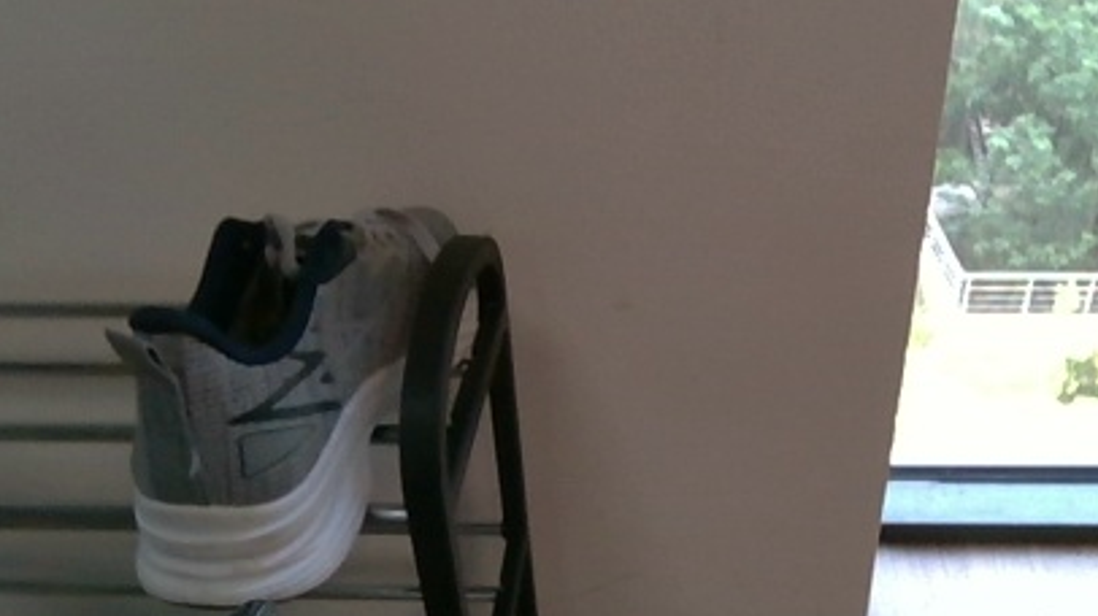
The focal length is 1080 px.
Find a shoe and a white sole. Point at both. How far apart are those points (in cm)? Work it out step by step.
Shoe: pixel (269, 379), depth ≈ 39.9 cm
White sole: pixel (225, 555), depth ≈ 41.1 cm
Gap in the image plane ≈ 7.0 cm
Depth gap = 41.1 − 39.9 = 1.2 cm
Total distance = √(gap in the image plane² + depth gap²) = √(7.0² + 1.2²) = 7.1 cm
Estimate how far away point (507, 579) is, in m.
0.685
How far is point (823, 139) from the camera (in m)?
0.596
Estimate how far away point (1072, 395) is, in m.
1.224
